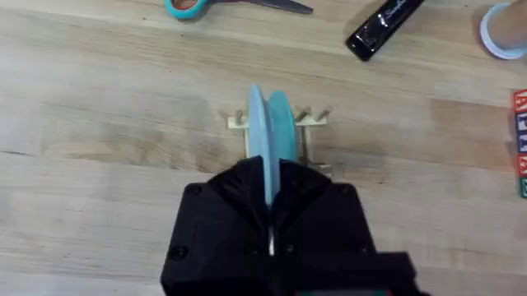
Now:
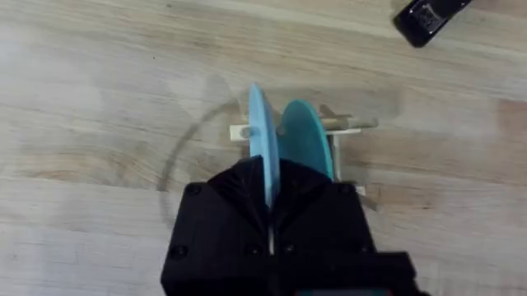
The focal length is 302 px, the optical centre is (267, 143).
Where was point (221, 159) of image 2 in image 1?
[220, 145]
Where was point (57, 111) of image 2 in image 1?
[99, 110]
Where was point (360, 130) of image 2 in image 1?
[325, 122]
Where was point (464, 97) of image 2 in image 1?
[404, 97]
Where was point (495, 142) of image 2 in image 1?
[432, 131]
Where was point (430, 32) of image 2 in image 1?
[372, 50]
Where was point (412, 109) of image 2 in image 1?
[364, 107]
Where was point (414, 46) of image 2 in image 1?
[362, 60]
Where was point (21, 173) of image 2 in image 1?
[70, 156]
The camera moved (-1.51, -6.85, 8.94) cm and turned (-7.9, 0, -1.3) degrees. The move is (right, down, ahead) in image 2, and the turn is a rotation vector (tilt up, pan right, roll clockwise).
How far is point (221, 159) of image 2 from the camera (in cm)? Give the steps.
Same point in image 1: (220, 145)
Lens distortion: small
With the camera's turn undone = (220, 145) rotated by (7.9, 0, 1.3) degrees = (220, 102)
Shift in y = 102 - 159 = -57 px
Pixels from centre = 102 - 143 = -41 px
Depth = (focal length * move down - pixels from centre * move ahead) / shift = (302 * (-6.85) - (-41) * 8.94) / (-57) = (-2068.7 - (-366.54)) / (-57) = -1702.16 / (-57) = 29.9 cm
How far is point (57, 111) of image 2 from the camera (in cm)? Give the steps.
Same point in image 1: (99, 110)
Lens distortion: small
With the camera's turn undone = (99, 110) rotated by (7.9, 0, 1.3) degrees = (96, 63)
Shift in y = 63 - 111 = -48 px
Pixels from centre = 63 - 143 = -80 px
Depth = (focal length * move down - pixels from centre * move ahead) / shift = (302 * (-6.85) - (-80) * 8.94) / (-48) = (-2068.7 - (-715.2)) / (-48) = -1353.5 / (-48) = 28.2 cm
